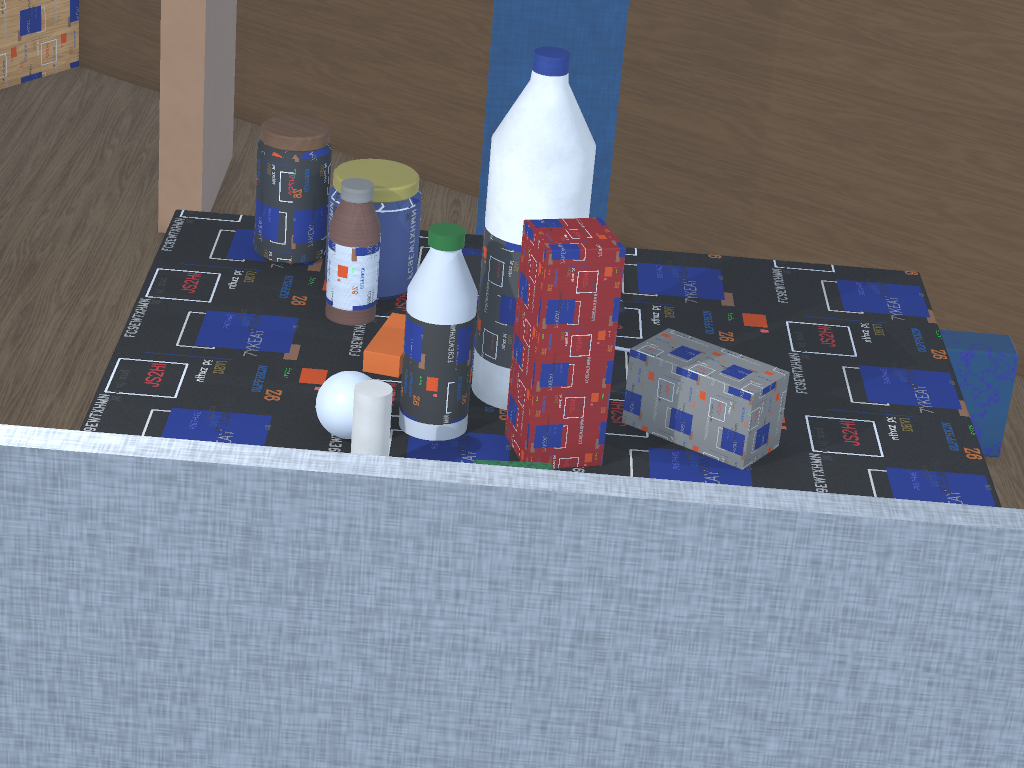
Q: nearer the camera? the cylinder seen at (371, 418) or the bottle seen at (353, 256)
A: cylinder
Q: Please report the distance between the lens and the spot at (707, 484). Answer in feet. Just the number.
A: 3.4
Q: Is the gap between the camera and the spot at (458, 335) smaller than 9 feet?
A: Yes
